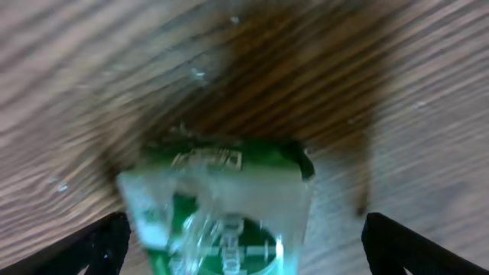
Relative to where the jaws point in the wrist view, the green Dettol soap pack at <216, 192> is 2.9 centimeters up.
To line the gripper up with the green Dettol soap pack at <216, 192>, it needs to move 0.7 centimeters to the left.
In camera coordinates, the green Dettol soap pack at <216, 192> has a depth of 6.8 centimeters.
